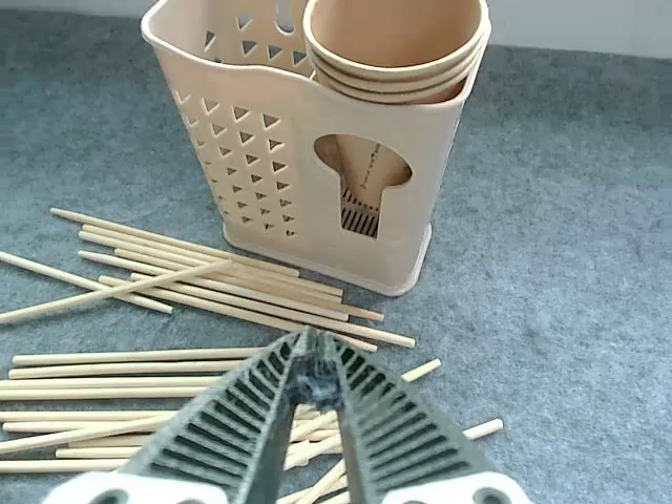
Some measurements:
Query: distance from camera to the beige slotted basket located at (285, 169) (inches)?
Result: 10 inches
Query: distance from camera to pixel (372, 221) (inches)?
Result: 11 inches
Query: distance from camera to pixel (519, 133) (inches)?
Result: 16 inches
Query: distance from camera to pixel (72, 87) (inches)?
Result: 17 inches
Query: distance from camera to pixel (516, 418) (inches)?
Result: 11 inches
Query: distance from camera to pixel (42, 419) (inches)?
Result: 11 inches
